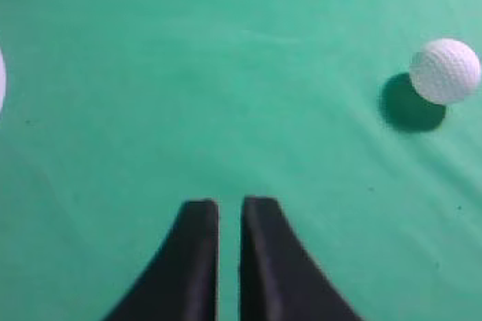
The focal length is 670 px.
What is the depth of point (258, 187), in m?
0.345
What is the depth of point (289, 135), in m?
0.371
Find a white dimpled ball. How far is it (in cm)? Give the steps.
Pixel: (446, 67)
Edge pixels: (421, 96), (469, 48)
Size in pixels = √((469 - 421)² + (96 - 48)²) = 68 px
Real size ≈ 3.8 cm
Depth = focal length × real size / size in pixels = 670 × 3.8 / 68 = 37.4 cm
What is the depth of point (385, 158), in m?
0.380
